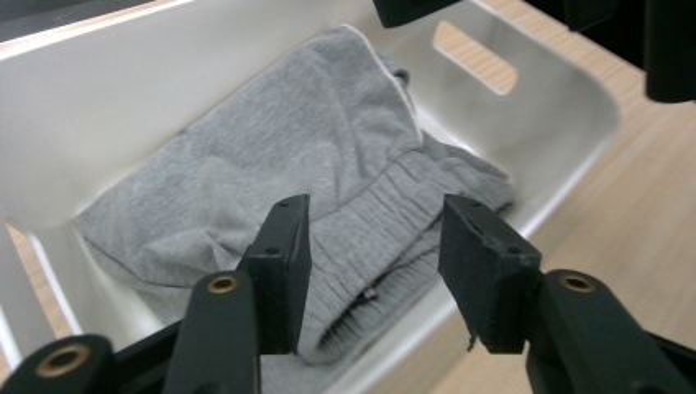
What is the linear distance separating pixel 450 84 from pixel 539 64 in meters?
0.067

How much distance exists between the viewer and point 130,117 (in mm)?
212

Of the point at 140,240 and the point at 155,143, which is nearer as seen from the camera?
the point at 140,240

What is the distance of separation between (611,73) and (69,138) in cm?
47.5

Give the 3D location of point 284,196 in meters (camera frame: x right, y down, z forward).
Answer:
(-0.036, -0.001, 0.202)

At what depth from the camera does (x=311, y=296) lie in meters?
0.161

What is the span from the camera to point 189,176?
223mm

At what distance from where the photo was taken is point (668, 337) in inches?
8.84

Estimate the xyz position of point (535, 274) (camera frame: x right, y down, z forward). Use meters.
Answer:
(0.038, 0.016, 0.071)

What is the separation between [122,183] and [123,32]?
84mm

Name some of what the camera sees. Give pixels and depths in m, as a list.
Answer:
- garment [314, 138]: 0.230 m

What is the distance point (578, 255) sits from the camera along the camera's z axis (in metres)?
0.248

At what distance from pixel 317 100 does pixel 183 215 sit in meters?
0.109

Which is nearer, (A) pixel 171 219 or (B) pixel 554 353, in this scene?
(B) pixel 554 353

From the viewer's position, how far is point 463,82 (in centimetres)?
26.1

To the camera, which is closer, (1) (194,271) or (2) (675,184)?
(1) (194,271)

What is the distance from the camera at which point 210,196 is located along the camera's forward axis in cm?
20.0

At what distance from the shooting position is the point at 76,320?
0.140 metres
